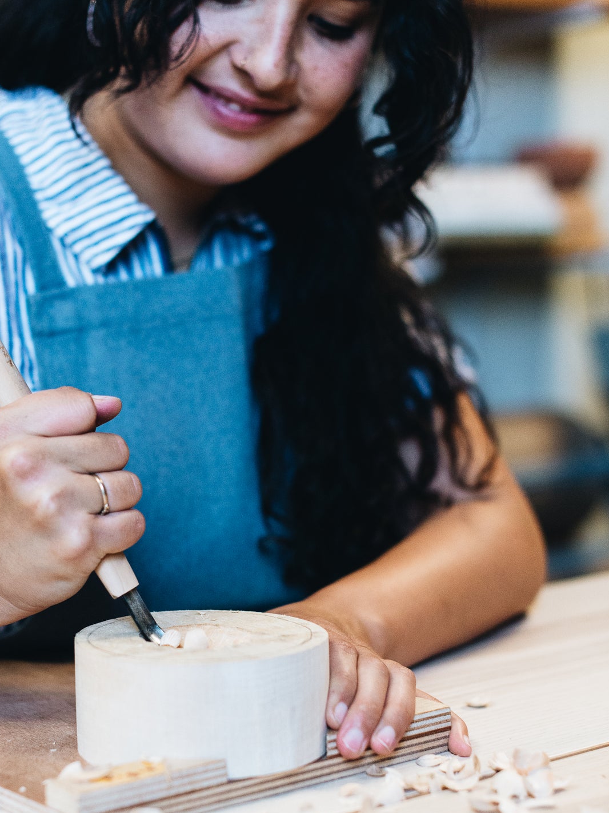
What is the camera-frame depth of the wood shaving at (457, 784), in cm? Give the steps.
Opposite edges: (441, 783), (478, 782)
Physical size across the view: about 2.2 cm
Apparent size = sqrt((478 - 441)^2 + (783 - 782)^2) = 37 px
Focal length: about 1150 px
Depth = focal length * physical size / apparent size = 1150 * 2.2 / 37 = 68.4 cm
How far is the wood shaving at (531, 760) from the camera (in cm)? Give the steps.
Opposite edges: (512, 760), (549, 760)
Physical size across the view: about 2.3 cm
Apparent size = 549 - 512 = 37 px
Depth = focal length * physical size / apparent size = 1150 * 2.3 / 37 = 71.5 cm
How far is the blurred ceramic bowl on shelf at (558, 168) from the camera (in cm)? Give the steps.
Opposite edges: (517, 158), (596, 164)
Physical size across the view: about 19.8 cm
Apparent size = sqrt((596 - 517)^2 + (164 - 158)^2) = 79 px
Depth = focal length * physical size / apparent size = 1150 * 19.8 / 79 = 288.2 cm
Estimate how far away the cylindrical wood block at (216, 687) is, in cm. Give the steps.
Opposite edges: (75, 690), (328, 690)
Physical size across the view: about 14.3 cm
Apparent size = 328 - 75 = 253 px
Depth = focal length * physical size / apparent size = 1150 * 14.3 / 253 = 65.0 cm
